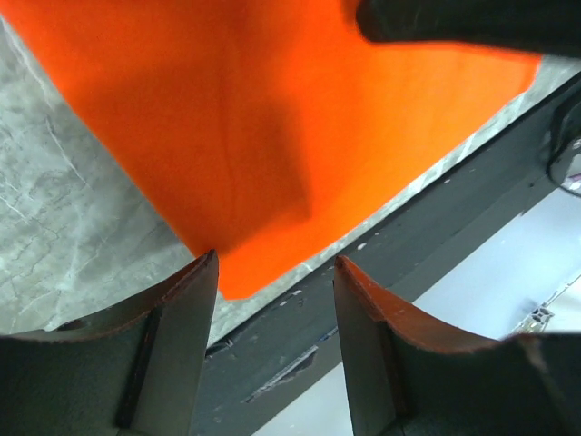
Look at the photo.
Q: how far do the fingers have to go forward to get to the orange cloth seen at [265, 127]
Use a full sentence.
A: Only counting the approach direction, the orange cloth is forward of the fingertip plane by 3.6 centimeters.
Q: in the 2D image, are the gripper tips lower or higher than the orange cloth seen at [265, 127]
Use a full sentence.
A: The gripper tips are lower in the 2D image.
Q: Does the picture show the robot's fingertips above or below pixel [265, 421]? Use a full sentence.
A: The robot's fingertips appear above pixel [265, 421] in the picture.
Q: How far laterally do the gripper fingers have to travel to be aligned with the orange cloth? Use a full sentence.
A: The left-right offset of the orange cloth with respect to the end effector is 0.4 centimeters to the left.
